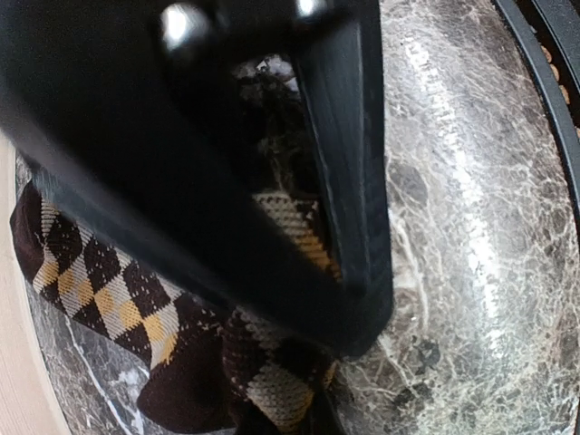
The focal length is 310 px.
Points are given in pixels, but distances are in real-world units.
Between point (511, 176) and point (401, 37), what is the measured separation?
5.8cm

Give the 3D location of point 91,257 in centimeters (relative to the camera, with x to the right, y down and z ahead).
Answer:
(-8.7, 1.8, 12.2)

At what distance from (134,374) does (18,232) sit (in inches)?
3.48

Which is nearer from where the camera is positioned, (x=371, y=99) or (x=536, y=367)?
(x=371, y=99)

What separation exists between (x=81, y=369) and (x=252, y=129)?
0.162 meters

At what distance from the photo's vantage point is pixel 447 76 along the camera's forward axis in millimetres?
84

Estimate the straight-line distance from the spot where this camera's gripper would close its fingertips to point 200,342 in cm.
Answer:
3.3

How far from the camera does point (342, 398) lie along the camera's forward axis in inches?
3.77

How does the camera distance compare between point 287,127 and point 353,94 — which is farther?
point 287,127

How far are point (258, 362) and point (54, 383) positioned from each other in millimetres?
191

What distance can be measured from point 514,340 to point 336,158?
0.087 m

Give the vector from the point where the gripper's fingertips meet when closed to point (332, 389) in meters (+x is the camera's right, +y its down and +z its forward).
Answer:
(0.015, 0.006, 0.004)

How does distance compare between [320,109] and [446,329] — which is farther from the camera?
[446,329]

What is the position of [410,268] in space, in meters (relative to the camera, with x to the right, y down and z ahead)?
(0.039, 0.015, 0.089)

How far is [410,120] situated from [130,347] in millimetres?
143

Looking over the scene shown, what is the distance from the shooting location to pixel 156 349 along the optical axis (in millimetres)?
109

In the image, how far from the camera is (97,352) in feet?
0.436

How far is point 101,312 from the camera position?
0.123 m

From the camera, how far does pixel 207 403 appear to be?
0.291 feet

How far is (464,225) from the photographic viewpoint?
0.084 metres

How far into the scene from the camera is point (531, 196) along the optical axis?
76 millimetres

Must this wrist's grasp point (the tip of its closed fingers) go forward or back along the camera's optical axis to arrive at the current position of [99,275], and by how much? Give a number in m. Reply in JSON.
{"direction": "forward", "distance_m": 0.030}

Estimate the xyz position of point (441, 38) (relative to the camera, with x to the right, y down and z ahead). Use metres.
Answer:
(0.054, -0.061, 0.084)

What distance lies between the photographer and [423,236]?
0.289ft

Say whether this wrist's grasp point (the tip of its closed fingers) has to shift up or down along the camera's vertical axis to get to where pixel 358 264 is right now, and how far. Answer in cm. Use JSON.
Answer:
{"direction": "up", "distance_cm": 4.5}
